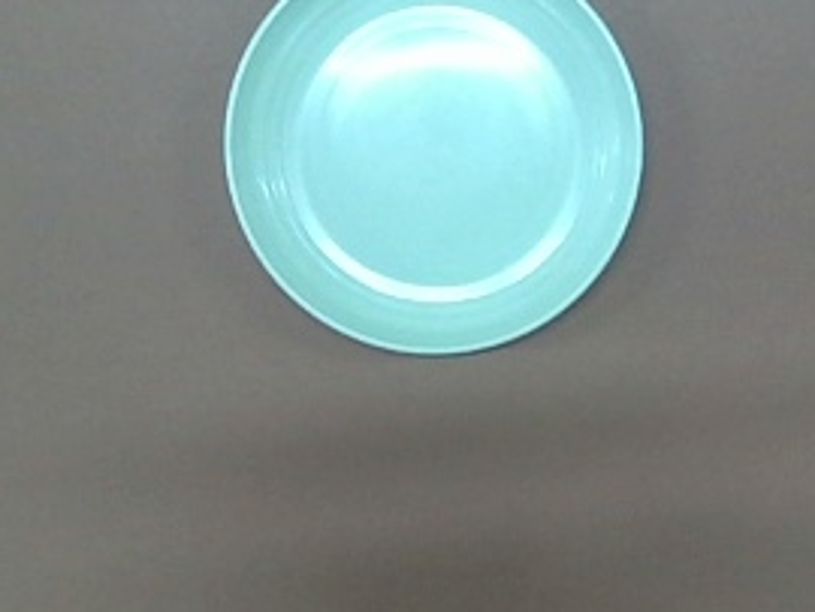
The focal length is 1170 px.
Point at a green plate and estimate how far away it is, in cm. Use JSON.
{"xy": [433, 149], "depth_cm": 57.2}
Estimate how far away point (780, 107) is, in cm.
57.5
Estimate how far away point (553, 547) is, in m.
0.60
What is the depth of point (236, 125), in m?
0.55
